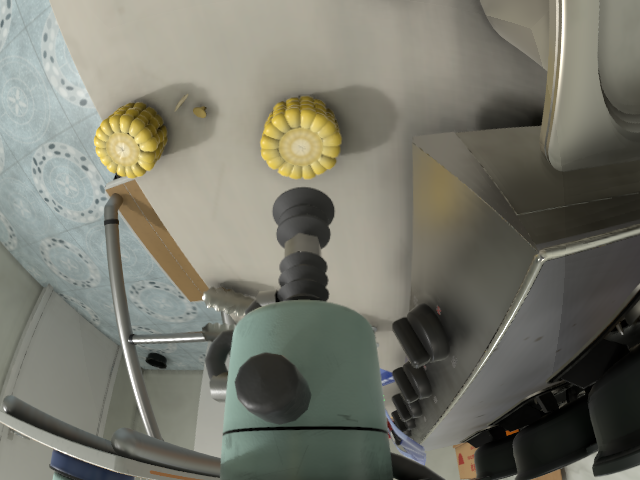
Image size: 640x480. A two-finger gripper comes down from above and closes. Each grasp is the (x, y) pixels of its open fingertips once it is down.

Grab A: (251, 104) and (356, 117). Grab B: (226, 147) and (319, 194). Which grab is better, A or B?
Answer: A

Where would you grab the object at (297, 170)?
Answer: [[245, 132], [356, 134]]

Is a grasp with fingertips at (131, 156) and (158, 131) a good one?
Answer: No

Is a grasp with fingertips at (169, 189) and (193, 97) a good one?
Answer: No

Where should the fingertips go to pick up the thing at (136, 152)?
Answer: [[102, 101], [171, 168]]

